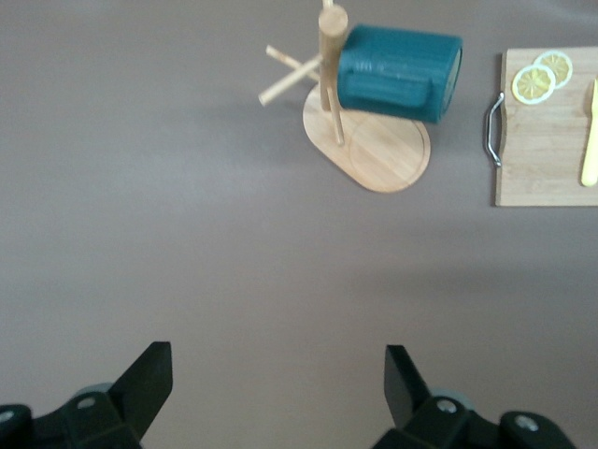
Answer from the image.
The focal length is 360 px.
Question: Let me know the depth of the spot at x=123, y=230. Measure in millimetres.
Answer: 625 mm

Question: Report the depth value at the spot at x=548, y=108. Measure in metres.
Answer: 0.552 m

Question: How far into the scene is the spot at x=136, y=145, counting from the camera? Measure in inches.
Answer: 24.0 in

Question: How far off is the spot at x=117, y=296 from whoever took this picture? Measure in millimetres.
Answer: 637 mm

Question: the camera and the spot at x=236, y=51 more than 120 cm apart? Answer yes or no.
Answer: No

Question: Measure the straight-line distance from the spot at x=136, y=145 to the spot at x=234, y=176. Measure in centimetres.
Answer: 17.6 cm

